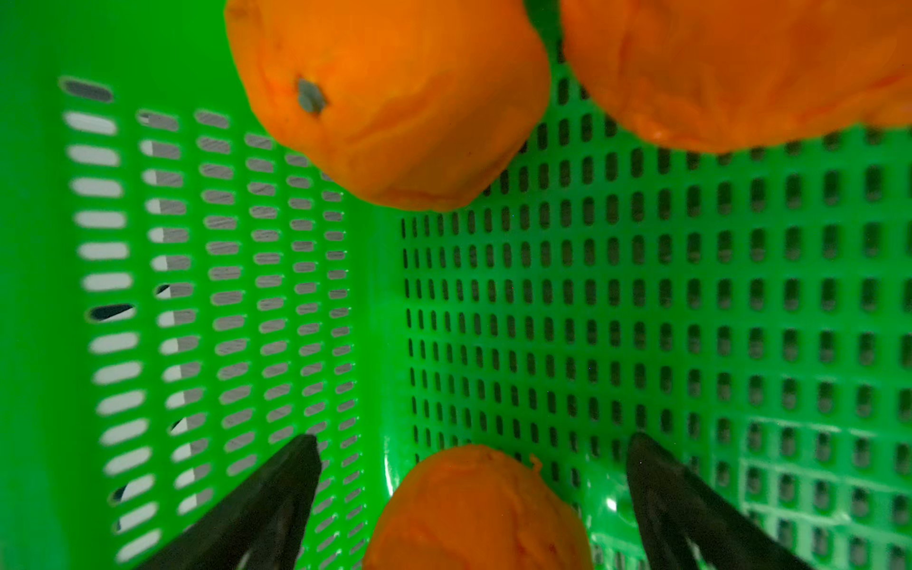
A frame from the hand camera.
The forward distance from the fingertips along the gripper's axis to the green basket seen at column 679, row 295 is 1.2 centimeters.
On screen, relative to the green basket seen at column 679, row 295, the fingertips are lower.
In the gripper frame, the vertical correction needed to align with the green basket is 4.4 centimeters up.
